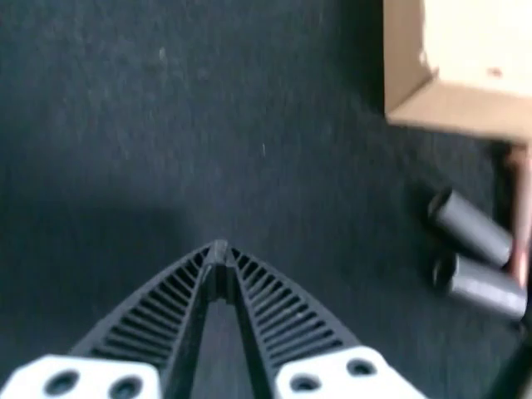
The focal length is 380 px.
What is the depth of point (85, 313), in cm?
14.7
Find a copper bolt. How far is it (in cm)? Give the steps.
Position in the image: (519, 158)
Endpoints: (520, 146), (520, 286)
Apparent size = 286 - 146 = 140 px
True size ≈ 6.6 cm
Distance from the camera = focal length * true size / apparent size = 380 * 6.6 / 140 = 17.9 cm
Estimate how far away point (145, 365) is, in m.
0.079
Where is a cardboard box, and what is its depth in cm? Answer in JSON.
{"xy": [438, 87], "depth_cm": 14.8}
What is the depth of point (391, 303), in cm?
16.3
